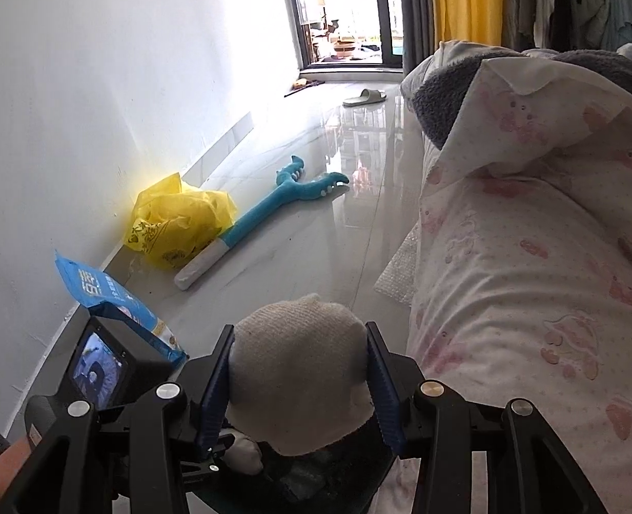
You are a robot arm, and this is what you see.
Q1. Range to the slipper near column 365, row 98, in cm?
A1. Approx. 156.6 cm.

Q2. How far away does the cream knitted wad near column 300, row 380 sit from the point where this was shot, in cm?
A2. Approx. 9.8 cm.

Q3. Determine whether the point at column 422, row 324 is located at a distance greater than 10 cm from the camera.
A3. Yes.

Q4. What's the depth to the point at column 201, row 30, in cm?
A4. Approx. 97.8 cm.

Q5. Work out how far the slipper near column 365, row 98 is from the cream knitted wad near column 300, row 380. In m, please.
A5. Approx. 1.751 m.

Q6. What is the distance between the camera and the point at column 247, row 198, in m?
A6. Approx. 1.081 m.

